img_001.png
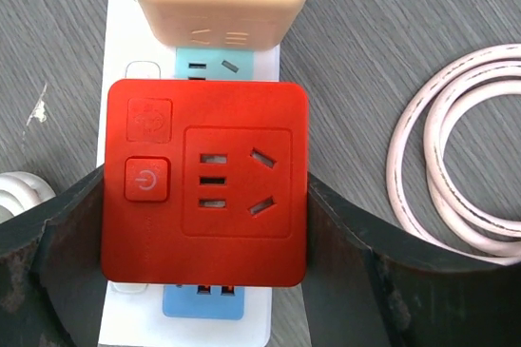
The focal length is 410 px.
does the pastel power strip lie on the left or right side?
left
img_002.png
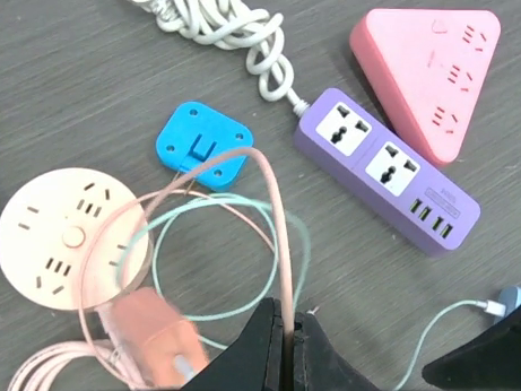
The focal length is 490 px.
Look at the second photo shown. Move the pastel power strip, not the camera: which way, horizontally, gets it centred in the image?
left
